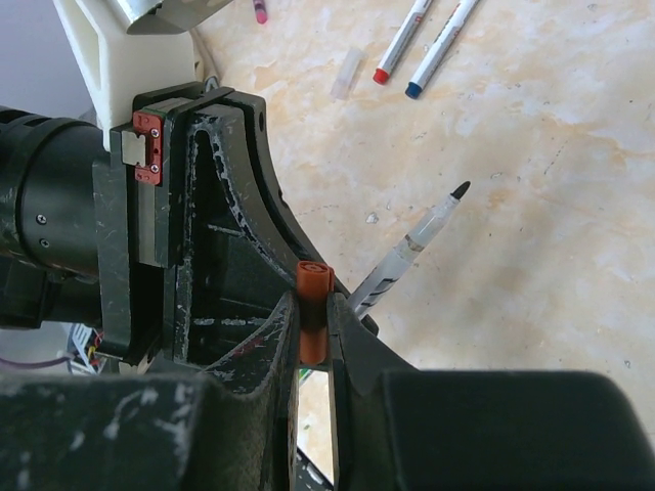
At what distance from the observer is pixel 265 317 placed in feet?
0.511

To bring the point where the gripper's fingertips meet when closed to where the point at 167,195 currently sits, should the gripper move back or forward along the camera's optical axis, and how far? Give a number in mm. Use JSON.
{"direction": "back", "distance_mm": 34}

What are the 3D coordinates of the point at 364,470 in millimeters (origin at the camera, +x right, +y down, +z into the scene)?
(6, 35, 62)

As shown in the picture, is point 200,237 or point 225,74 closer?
point 200,237

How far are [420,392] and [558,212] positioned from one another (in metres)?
0.214

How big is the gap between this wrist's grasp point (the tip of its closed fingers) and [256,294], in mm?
24

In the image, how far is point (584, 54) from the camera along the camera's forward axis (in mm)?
224

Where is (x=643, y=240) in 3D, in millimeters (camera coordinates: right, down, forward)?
(152, -4, 191)

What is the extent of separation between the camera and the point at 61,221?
0.429 feet

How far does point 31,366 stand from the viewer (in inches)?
19.21

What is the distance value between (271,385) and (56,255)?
108 mm

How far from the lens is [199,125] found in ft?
0.373

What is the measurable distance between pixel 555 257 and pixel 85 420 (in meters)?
0.228

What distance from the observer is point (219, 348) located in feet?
0.514

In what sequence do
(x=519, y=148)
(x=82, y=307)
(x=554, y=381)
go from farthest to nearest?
(x=82, y=307) > (x=519, y=148) > (x=554, y=381)

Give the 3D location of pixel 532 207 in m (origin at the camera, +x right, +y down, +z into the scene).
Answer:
(0.115, -0.023, 0.223)

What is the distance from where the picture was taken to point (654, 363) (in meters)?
0.179

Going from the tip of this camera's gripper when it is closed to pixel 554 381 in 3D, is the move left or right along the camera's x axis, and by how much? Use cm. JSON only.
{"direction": "right", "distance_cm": 2.3}

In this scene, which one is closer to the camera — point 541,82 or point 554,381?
point 554,381

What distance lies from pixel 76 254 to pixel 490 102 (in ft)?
0.784

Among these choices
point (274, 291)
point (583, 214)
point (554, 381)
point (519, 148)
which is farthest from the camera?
point (519, 148)

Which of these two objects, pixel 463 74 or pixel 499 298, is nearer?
pixel 499 298

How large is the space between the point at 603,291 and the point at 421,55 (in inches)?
7.76

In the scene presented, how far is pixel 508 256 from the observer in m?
0.225

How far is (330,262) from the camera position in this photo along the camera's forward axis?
295 mm

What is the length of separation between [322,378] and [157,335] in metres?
0.153

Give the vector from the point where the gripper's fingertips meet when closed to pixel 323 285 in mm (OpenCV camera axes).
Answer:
(3, -7, -10)
